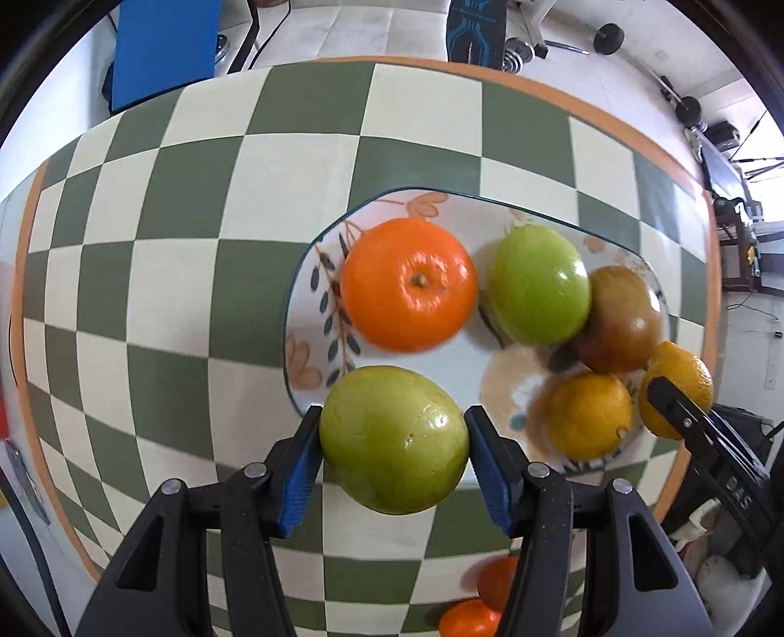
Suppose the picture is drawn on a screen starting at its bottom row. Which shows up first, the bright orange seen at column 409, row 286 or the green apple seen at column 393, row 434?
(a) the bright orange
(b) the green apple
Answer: (b)
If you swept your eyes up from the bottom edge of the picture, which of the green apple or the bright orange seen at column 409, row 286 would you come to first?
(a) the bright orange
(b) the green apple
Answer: (b)
